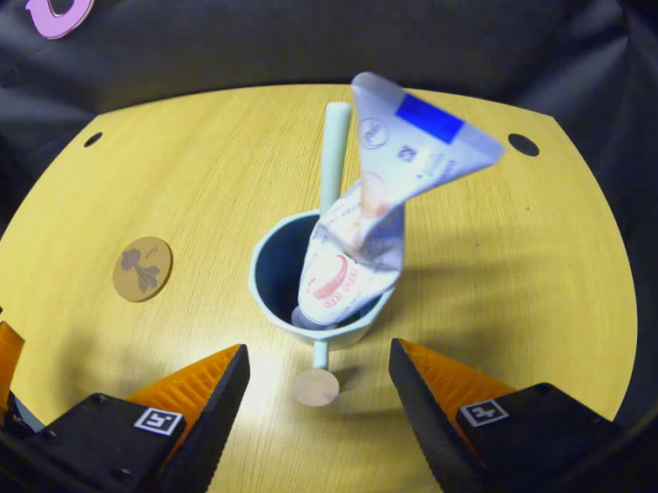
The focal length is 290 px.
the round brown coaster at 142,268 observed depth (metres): 0.264
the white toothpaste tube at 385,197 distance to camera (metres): 0.087
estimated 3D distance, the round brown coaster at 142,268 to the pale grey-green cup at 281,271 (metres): 0.198
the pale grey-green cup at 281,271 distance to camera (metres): 0.180
